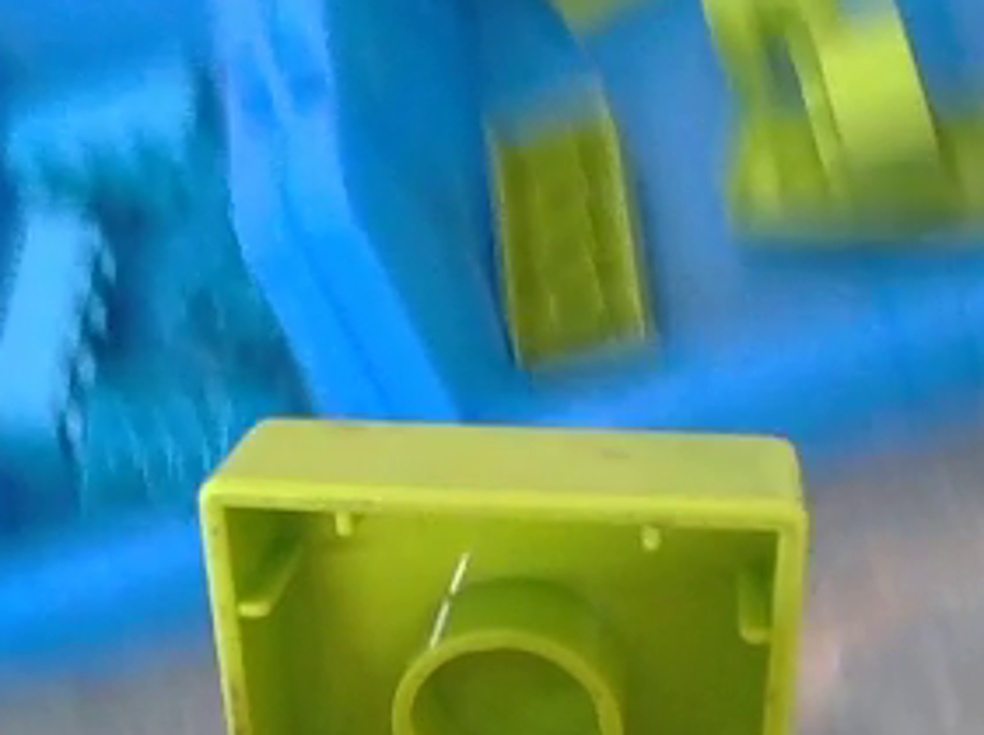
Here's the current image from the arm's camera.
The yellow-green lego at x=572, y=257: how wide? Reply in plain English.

roughly 3.4 cm

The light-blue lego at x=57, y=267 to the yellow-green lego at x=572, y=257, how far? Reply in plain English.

It comes to 14.4 cm.

